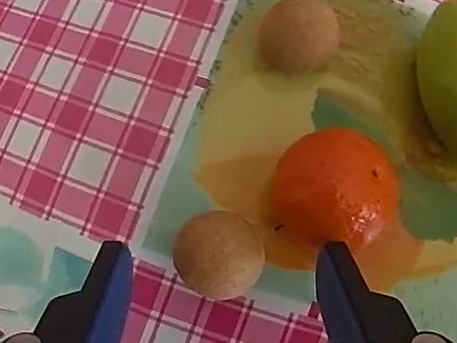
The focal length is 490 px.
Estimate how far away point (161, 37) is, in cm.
17.2
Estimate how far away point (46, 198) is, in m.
0.154
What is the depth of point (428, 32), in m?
0.146
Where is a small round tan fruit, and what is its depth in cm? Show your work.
Location: (220, 256)
Opposite edges: (174, 240), (261, 269)
Span in pixels = √((261 − 174)² + (269 − 240)²) = 92 px
Actual span ≈ 2.5 cm
Depth = focal length × actual span ÷ span in pixels = 490 × 2.5 ÷ 92 = 13.3 cm
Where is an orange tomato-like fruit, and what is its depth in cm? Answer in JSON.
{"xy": [334, 187], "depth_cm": 12.5}
